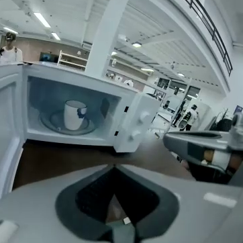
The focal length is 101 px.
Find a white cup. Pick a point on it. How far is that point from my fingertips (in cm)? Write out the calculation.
Where the fingertips would meet: at (120, 163), depth ≈ 11.0 cm
White cup: at (76, 114), depth ≈ 31.3 cm
Ahead = object depth − fingertip depth = 31.3 − 11.0 = 20.3 cm
Right of the fingertips ≈ -12.8 cm
Down from the fingertips ≈ -6.1 cm
Distance = √(ahead² + right² + down²) = √(20.3² + (-12.8)² + (-6.1)²) = 24.8 cm
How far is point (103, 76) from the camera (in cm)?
130.9
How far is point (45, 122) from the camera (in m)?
0.329
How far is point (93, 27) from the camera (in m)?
2.708
